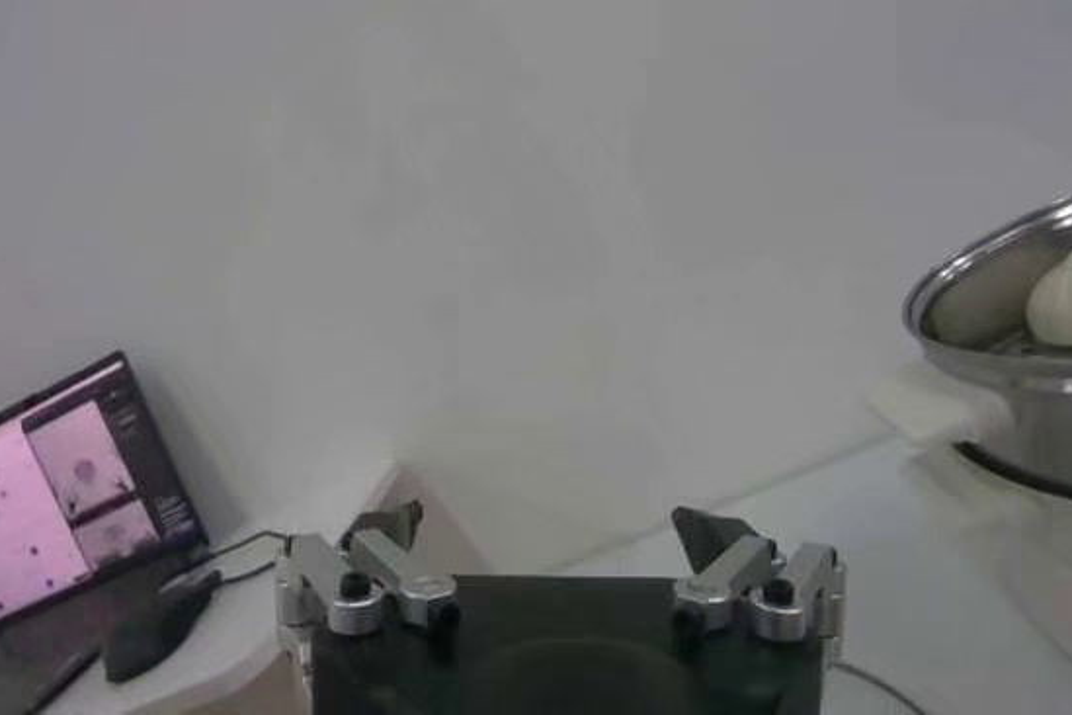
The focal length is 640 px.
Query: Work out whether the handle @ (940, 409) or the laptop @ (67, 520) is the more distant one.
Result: The laptop
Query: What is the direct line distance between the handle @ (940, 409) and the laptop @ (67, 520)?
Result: 92 cm
